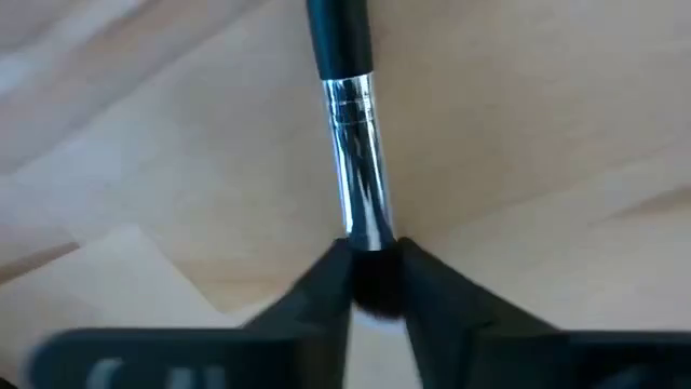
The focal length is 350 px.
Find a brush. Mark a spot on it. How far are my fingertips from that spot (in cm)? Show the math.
Where the fingertips would meet: at (380, 259), depth ≈ 11.0 cm
Brush: at (339, 23), depth ≈ 7.3 cm
Ahead = object depth - fingertip depth = 7.3 - 11.0 = -3.7 cm
Right of the fingertips ≈ -1.2 cm
Down from the fingertips ≈ -5.6 cm
Total distance = √(ahead² + right² + down²) = √((-3.7)² + (-1.2)² + (-5.6)²) = 6.8 cm
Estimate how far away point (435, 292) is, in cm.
7.3
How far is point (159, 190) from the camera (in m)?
0.10
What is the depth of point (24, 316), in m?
0.13
